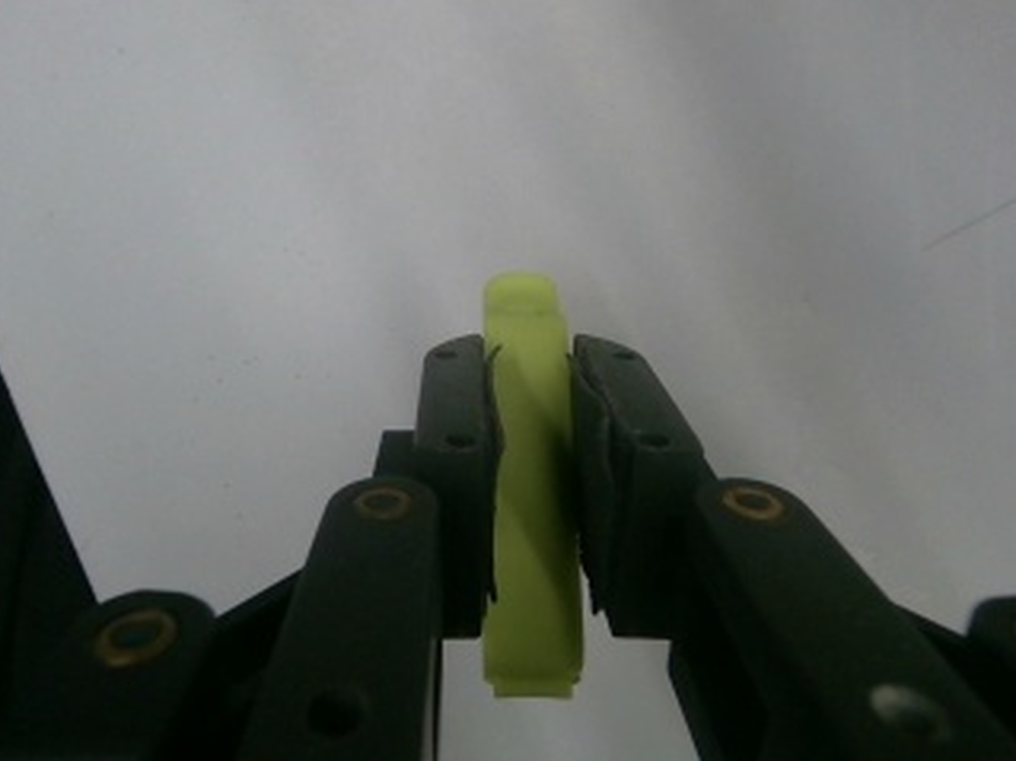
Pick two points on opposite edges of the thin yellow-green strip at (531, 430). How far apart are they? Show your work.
True size ~ 6.4 cm
Opposite edges: (531, 275), (531, 695)
Size in pixels = 695 - 275 = 420 px
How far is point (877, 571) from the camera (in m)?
0.153
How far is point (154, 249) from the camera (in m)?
0.176
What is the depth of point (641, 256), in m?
0.164
